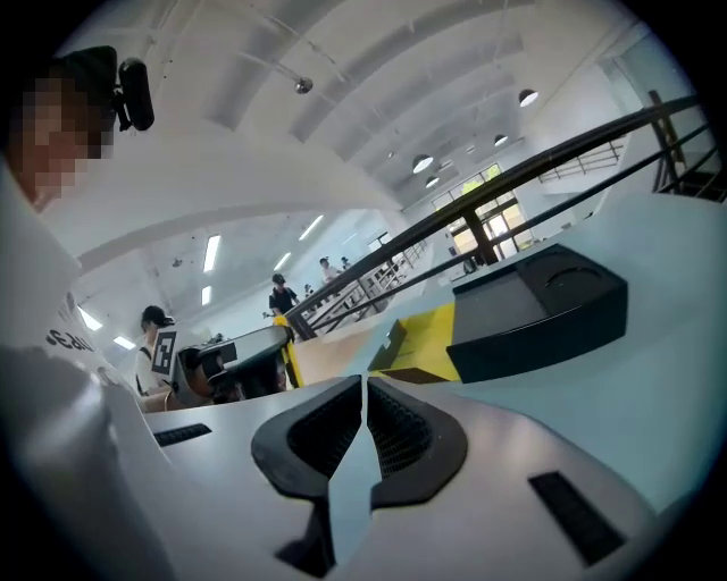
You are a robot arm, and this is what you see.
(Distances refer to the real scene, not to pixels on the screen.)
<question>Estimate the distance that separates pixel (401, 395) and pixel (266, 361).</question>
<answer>6.6 inches.</answer>
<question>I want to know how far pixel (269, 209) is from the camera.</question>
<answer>71.7 inches.</answer>
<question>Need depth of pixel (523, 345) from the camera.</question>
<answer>6.1 inches.</answer>
